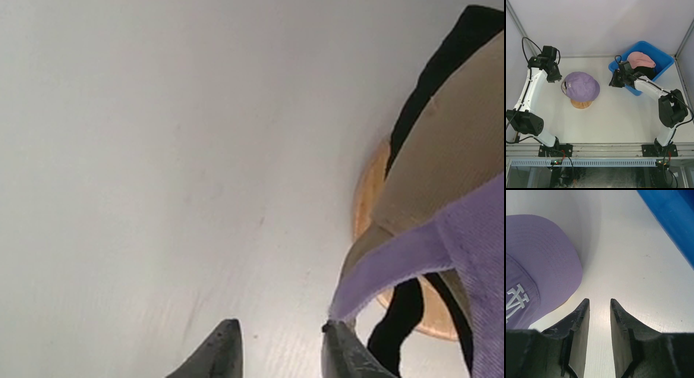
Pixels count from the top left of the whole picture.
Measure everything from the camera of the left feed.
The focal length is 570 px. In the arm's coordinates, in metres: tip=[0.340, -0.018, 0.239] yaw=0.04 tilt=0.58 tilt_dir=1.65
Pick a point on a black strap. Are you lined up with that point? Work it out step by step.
Black strap: at (403, 325)
Spot straight below the gripper: (294, 188)
Error right in the image ≈ 0.043 m
Error up in the image ≈ -0.022 m
Image right, in the arm's axes = (cos(yaw), sin(yaw)) = (cos(0.04), sin(0.04)) = (0.999, 0.040)
Image up, in the arm's axes = (-sin(yaw), cos(yaw)) = (-0.040, 0.999)
Move = error right × image right + error up × image up = 0.043 × (0.999, 0.040) + (-0.022) × (-0.040, 0.999) = (0.044, -0.020) m
Target = tip + move = (0.340, -0.018) + (0.044, -0.020) = (0.384, -0.038) m
Length of the move = √(0.044² + (-0.020)²) = 0.048 m
Lined up (within 0.02 m)? 0.048 ≥ 0.02, so no
